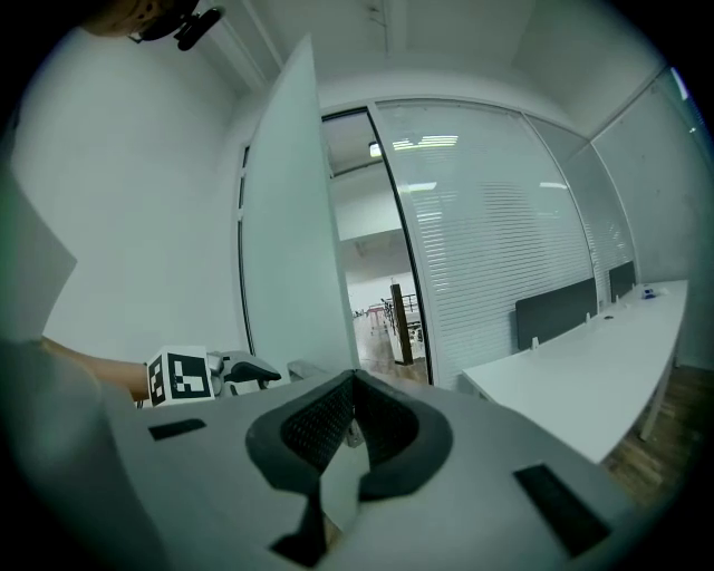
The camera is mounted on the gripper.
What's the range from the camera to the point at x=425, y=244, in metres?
~0.696 metres
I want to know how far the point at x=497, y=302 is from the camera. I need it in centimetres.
~64.4 centimetres
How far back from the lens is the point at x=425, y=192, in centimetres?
~70.9 centimetres
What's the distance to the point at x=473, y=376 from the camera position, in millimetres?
~563 millimetres
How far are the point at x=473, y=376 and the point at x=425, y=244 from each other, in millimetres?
~597 millimetres
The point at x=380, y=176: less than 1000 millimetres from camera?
No
